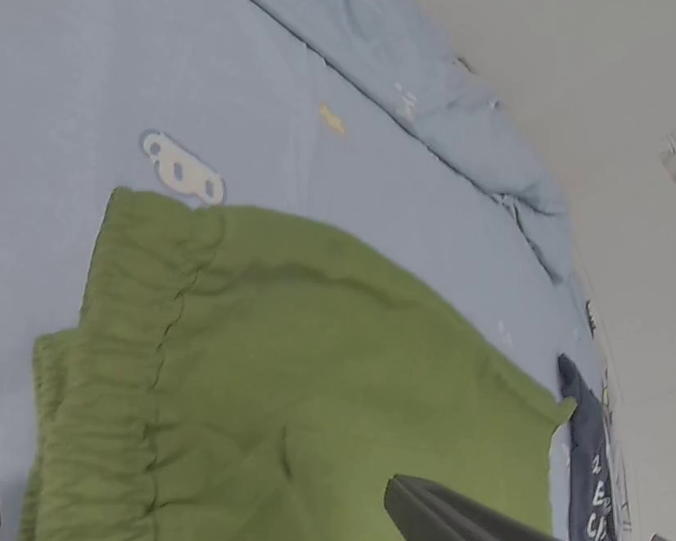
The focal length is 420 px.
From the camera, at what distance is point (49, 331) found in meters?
0.117

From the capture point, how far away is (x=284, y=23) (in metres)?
0.395

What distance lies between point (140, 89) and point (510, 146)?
65.0 centimetres

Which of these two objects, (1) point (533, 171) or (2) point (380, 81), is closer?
(2) point (380, 81)

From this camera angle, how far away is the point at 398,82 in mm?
497

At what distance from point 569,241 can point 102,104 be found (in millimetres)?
929

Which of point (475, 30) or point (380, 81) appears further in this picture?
point (475, 30)

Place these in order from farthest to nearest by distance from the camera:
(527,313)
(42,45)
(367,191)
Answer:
1. (527,313)
2. (367,191)
3. (42,45)

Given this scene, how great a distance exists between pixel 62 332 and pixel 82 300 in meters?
0.015

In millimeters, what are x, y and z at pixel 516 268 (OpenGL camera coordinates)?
(273, 5, -660)

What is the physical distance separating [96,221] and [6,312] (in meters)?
0.055

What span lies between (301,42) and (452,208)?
0.255 meters

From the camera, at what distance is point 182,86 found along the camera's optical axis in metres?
0.229

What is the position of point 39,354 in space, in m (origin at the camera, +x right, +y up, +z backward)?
(-0.094, -0.028, -0.111)

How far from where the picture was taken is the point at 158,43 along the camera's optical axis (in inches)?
9.05

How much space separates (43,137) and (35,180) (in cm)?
2.4

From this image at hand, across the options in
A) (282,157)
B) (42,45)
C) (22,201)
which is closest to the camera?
(22,201)

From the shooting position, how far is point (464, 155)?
0.603 meters

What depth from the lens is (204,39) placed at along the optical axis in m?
0.271

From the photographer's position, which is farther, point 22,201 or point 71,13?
point 71,13

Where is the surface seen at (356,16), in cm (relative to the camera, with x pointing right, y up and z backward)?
(3.6, 29.0, -46.2)

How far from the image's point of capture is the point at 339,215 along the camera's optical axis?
0.301 metres

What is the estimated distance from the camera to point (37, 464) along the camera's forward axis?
97 mm
